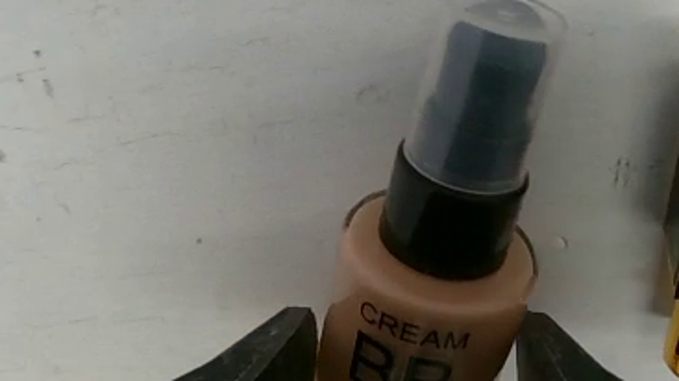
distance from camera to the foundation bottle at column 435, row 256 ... 12 centimetres
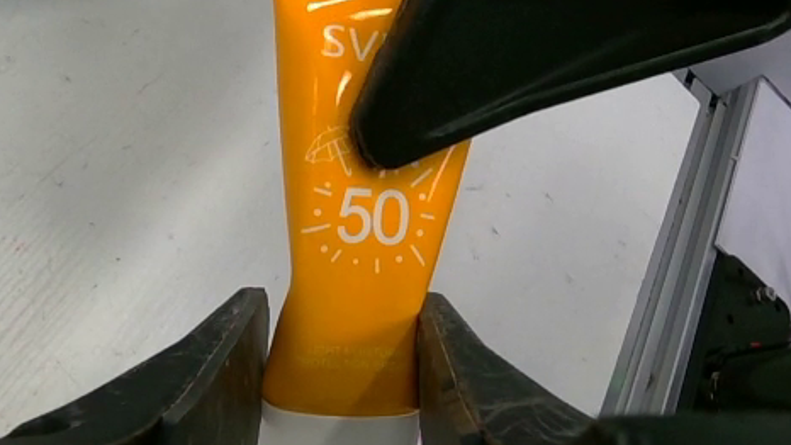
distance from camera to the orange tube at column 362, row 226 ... 13 centimetres
